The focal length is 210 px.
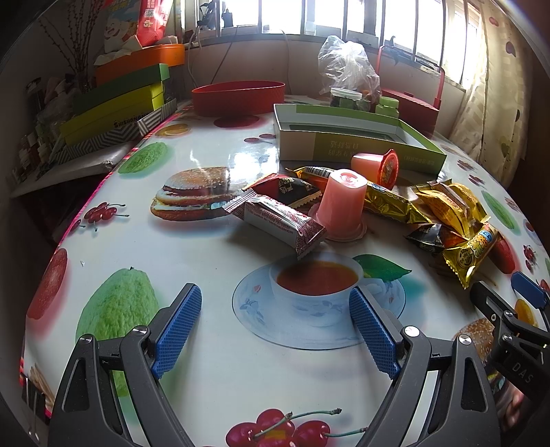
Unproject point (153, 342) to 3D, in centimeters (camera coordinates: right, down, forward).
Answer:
(-4.5, 4.2, 6.3)

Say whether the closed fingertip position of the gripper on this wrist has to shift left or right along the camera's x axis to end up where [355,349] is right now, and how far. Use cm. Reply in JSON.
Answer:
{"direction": "right", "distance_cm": 4.6}

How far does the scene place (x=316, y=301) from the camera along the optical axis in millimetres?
120

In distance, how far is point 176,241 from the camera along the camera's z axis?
0.492ft

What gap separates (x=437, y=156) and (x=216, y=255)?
0.30m

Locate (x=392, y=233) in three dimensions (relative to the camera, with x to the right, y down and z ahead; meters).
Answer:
(0.101, 0.002, 0.158)

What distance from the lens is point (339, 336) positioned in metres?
0.10

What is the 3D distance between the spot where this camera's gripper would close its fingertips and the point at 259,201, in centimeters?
6.1

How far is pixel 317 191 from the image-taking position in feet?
0.56

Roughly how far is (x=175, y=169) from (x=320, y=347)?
0.23m

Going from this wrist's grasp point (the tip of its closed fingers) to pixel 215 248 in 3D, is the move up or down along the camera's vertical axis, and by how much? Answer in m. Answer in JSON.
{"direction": "up", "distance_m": 0.023}

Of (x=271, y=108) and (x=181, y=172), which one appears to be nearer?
(x=181, y=172)

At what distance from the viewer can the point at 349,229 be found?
15.1cm

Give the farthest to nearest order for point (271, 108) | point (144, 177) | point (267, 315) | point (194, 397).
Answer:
point (271, 108) → point (144, 177) → point (267, 315) → point (194, 397)

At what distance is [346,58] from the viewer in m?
0.38

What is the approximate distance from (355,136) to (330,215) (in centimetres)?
12.2

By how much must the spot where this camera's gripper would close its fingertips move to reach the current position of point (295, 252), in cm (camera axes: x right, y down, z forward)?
(1.6, -2.0, 1.5)

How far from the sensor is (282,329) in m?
0.11

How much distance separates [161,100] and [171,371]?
585mm

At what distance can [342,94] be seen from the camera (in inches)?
14.13

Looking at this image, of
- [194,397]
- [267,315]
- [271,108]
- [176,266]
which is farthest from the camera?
[271,108]

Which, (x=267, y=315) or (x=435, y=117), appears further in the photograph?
(x=435, y=117)

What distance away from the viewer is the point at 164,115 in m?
0.42

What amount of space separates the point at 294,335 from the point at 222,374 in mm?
44

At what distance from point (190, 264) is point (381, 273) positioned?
132mm

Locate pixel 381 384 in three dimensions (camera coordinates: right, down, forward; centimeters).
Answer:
(5.9, 8.3, 8.1)

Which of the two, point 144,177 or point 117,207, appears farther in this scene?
point 144,177
